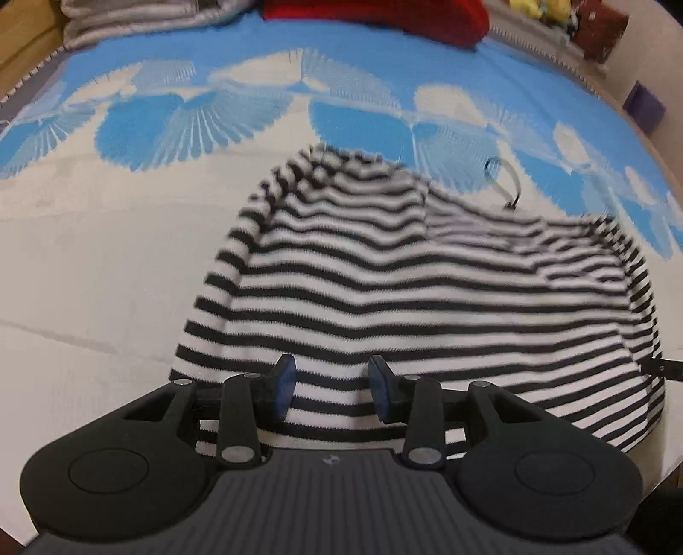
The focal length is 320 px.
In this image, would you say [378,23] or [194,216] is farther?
[378,23]

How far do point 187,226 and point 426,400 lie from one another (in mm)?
225

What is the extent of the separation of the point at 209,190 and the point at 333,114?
7.06 inches

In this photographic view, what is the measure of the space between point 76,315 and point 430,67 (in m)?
0.65

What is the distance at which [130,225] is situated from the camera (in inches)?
8.96

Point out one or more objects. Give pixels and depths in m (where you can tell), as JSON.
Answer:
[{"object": "purple box", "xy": [644, 106]}, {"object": "cream bedspread", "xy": [106, 255], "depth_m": 0.212}, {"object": "red cloth", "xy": [384, 16], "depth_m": 0.531}]

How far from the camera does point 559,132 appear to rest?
0.46 meters

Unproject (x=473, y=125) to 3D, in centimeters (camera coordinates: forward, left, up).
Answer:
(38.7, -20.0, 23.5)

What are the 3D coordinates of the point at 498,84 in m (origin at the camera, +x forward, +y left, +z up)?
(0.509, -0.347, 0.433)

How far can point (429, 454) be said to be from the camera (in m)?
0.06

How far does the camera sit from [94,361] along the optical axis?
0.17 meters

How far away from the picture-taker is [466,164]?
33.3cm

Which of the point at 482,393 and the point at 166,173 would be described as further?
the point at 166,173

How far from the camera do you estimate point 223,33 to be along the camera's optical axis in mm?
446

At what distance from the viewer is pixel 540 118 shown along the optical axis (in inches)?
18.49

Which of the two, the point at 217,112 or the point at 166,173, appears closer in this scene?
the point at 166,173

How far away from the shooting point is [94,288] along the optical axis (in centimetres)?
19.8
